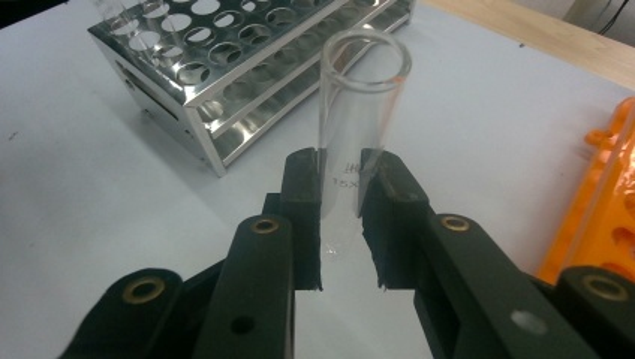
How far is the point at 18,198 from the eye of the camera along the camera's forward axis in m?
0.225

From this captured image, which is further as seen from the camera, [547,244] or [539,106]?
[539,106]

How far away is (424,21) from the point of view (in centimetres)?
32.3

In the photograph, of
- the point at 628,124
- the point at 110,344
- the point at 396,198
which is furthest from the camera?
the point at 628,124

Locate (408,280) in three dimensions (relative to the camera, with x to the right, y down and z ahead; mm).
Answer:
(23, 26, 83)

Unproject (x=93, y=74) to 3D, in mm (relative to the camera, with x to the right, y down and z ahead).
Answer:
(-201, -95, 291)

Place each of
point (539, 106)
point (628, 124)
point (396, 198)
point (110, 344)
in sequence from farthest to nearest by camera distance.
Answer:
1. point (539, 106)
2. point (628, 124)
3. point (396, 198)
4. point (110, 344)

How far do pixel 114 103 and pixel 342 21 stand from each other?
19.9cm

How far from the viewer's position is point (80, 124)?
25.9 centimetres

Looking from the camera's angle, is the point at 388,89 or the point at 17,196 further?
the point at 17,196

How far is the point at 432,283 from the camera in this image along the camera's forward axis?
72 mm

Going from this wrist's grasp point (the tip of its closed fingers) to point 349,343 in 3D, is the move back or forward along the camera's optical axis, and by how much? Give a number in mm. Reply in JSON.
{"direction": "forward", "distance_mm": 62}

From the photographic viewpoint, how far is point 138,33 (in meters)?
0.200

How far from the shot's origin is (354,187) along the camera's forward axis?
8.6cm

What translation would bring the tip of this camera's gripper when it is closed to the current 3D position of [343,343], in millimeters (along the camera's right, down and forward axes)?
(5, 82, 62)

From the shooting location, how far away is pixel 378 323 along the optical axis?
0.588 ft

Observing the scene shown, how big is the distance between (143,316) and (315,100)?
0.235 metres

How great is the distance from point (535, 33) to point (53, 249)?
0.465 metres

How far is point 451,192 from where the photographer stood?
0.222 m

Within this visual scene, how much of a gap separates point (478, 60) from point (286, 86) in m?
0.179

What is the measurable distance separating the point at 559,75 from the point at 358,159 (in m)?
0.295

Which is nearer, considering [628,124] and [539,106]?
[628,124]

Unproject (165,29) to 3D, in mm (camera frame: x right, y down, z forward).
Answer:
(-94, -93, 201)

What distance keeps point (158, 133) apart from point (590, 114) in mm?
340

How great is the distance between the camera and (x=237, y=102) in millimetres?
208

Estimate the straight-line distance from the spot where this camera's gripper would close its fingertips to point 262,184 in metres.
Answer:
0.124

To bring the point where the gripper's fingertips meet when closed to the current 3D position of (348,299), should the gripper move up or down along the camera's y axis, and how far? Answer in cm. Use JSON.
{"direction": "down", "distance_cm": 6.3}
